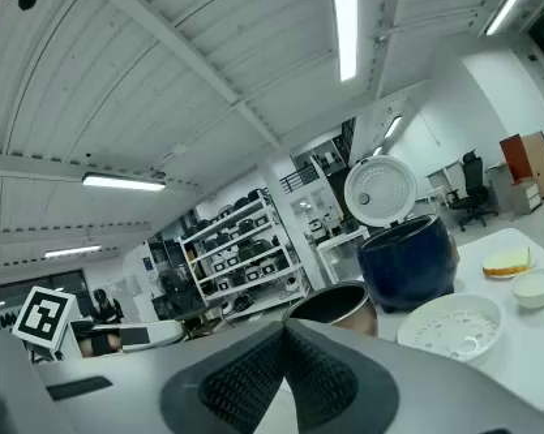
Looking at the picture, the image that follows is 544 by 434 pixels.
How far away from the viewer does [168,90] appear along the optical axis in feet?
5.600

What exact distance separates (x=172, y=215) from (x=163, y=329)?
194.78 inches

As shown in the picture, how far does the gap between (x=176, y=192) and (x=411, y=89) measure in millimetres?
5129

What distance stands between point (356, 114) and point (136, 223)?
5362 mm

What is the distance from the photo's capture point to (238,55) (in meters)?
1.650

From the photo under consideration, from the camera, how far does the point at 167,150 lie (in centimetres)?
261.4

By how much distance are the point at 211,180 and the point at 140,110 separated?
2.310 metres

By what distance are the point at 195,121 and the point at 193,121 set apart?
0.023 m

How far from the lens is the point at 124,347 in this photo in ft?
0.528

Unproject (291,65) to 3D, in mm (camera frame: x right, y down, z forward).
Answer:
(207, -1800, 2011)

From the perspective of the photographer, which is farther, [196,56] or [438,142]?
[438,142]

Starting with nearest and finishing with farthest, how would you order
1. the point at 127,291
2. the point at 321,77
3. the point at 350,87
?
the point at 321,77, the point at 350,87, the point at 127,291

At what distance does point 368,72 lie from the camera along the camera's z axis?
247.6 centimetres

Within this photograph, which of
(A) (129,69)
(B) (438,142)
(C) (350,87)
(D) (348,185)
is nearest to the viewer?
(D) (348,185)

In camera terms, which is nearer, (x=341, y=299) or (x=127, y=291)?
(x=341, y=299)

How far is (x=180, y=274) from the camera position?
499.2 centimetres

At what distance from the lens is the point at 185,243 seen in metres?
3.776

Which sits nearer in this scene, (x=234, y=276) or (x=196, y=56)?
(x=196, y=56)

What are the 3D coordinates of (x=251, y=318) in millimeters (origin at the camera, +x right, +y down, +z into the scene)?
(-380, 1767, 3197)

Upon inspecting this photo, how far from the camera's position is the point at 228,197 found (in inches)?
189.63

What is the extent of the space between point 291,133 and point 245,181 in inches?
69.21

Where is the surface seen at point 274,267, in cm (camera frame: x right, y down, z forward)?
(3.9, 86.9, 329.7)

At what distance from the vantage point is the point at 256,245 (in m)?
3.370
